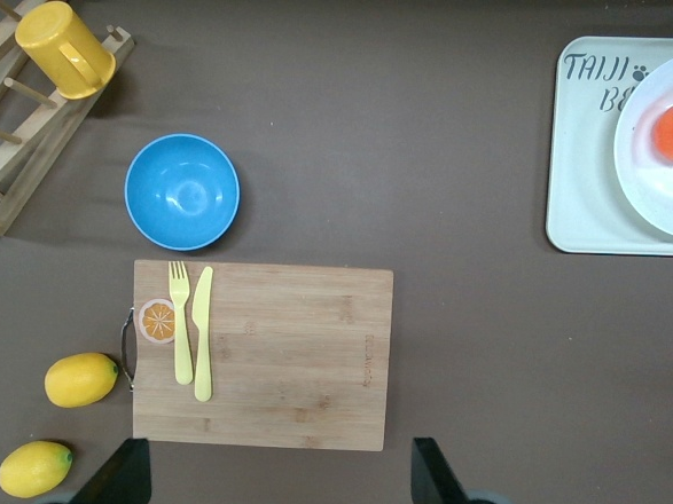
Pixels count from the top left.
you're the gripper. is the orange at (157, 314) less than 79 centimeters from your fingertips? (yes/no)
Yes
